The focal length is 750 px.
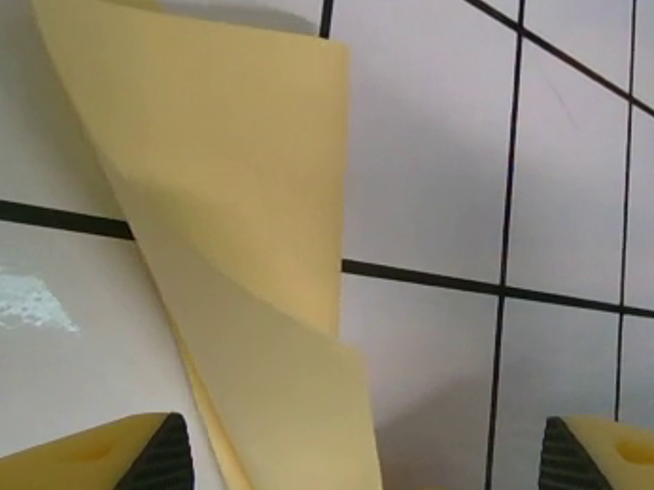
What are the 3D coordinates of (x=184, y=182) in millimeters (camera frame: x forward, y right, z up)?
(177, -33, 15)

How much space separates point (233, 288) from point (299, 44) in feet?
0.227

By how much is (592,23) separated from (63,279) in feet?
0.855

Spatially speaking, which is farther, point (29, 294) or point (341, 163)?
point (341, 163)

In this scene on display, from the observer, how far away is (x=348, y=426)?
7.02 inches

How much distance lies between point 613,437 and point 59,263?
116 mm

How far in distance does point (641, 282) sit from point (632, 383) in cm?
4.7

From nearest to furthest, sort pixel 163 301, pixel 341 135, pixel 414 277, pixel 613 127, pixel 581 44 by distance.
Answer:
pixel 163 301 → pixel 341 135 → pixel 414 277 → pixel 581 44 → pixel 613 127

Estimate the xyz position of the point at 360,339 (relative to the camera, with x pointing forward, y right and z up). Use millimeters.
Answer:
(222, 10, -27)

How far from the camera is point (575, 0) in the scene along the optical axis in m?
0.311

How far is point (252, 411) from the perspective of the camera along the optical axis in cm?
18.2

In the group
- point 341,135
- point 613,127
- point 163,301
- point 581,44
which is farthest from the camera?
point 613,127

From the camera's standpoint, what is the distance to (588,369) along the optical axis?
0.319 metres

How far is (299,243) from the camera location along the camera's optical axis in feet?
0.653

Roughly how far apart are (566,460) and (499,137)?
20.0 cm

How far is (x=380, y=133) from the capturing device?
0.226 metres

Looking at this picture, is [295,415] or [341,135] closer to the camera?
[295,415]

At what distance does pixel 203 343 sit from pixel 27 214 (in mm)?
50

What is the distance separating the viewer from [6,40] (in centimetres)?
14.8

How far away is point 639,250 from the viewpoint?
35.5cm

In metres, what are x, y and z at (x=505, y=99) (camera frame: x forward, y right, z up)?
(0.274, 0.067, 0.054)

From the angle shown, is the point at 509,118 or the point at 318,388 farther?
the point at 509,118

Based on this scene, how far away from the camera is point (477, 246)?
0.262 m
